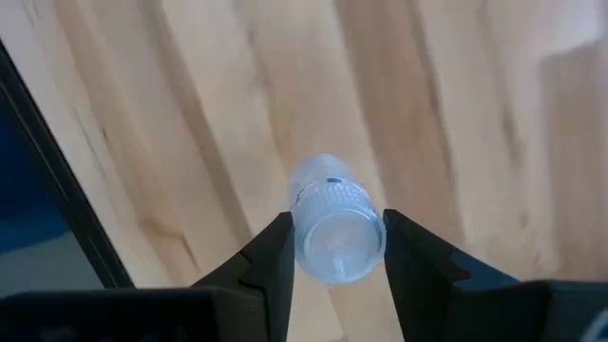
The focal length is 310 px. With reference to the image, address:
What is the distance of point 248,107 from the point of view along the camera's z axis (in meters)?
0.18

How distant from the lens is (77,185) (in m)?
0.20

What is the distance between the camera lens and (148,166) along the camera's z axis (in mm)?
191

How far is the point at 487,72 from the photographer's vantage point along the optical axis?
0.17 metres

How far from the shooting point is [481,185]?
0.19m

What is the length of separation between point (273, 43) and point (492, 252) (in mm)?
191

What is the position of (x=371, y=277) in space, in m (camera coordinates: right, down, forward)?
(0.043, 0.073, 0.210)

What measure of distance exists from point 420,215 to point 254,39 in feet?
0.48

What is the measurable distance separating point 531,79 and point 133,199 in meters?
0.25

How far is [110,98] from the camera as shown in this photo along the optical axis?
180mm

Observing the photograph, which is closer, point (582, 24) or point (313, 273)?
point (313, 273)

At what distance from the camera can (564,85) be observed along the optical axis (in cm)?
17.2

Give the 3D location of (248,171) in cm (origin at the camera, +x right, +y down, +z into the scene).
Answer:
(-3.8, 0.0, 19.1)

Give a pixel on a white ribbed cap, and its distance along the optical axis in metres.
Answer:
[334, 226], 0.097 metres

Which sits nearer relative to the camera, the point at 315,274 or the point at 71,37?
the point at 315,274

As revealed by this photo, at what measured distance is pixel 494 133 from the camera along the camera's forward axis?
0.593ft

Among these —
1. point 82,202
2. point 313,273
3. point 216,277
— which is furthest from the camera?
point 82,202

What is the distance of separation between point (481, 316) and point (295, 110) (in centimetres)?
14.6
